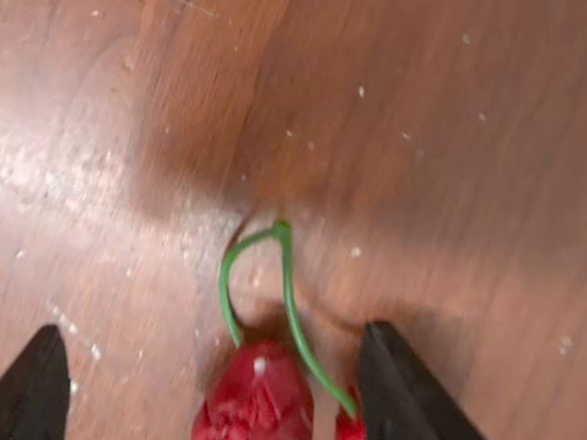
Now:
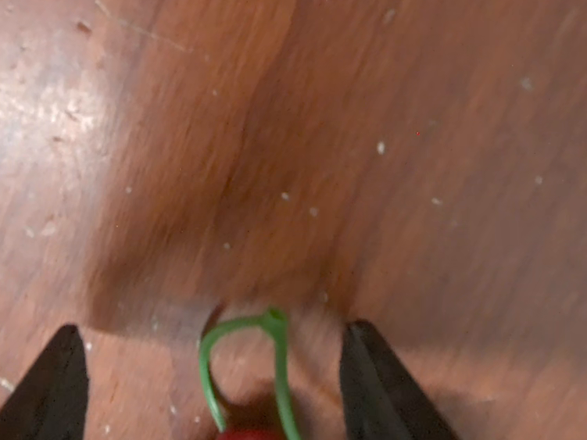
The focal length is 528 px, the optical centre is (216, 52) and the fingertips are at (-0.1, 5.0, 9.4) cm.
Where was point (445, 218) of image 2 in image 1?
[413, 150]
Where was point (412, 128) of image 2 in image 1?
[384, 76]
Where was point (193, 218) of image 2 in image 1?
[217, 153]
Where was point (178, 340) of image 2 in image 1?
[203, 265]
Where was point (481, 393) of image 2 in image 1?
[451, 309]
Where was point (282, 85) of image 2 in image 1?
[286, 42]
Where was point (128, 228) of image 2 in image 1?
[166, 162]
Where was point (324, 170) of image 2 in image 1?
[319, 111]
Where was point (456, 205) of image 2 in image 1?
[421, 139]
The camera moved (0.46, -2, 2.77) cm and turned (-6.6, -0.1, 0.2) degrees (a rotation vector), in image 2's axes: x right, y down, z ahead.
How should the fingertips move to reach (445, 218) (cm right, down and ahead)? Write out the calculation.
Match in image 1: (413, 150)
Lens distortion: small
Without the rotation = (413, 150) rotated by (6.6, 0.1, -0.2) degrees = (411, 87)
Disparity in y = 87 − 218 = -131 px
Pixels from centre = 87 − 52 = 35 px
Depth = (focal length × move down − pixels from centre × move ahead) / disparity = (528 × (-2) − 35 × 2.77) / (-131) = (-1056 − 96.95) / (-131) = -1152.95 / (-131) = 8.8 cm
Right of the camera ≈ 3.9 cm
Down from the camera ≈ 2.6 cm
Offset = (right, down, depth) − fingertips = (3.9, 2.6, 8.8) − (-0.1, 5.0, 9.4) = (4.0, -2.4, -0.6) cm
Would closing now pinch that exact spot? no
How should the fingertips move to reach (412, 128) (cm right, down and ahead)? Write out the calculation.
Match in image 1: (384, 76)
Lens distortion: small
Without the rotation = (384, 76) rotated by (6.6, 0.1, -0.2) degrees = (385, 15)
Disparity in y = 15 − 128 = -113 px
Pixels from centre = 15 − 52 = -37 px
Depth = (focal length × move down − pixels from centre × move ahead) / disparity = (528 × (-2) − (-37) × 2.77) / (-113) = (-1056 − (-102.49)) / (-113) = -953.51 / (-113) = 8.4 cm
Right of the camera = (x − centre x) × depth / focal length = (412 − 216) × 8.4 / 528 = 3.1 cm
Down from the camera = (y − centre y) × depth / focal length = (128 − 52) × 8.4 / 528 = 1.2 cm
Offset = (right, down, depth) − fingertips = (3.1, 1.2, 8.4) − (-0.1, 5.0, 9.4) = (3.2, -3.8, -1.0) cm
Would closing now pinch that exact spot? no
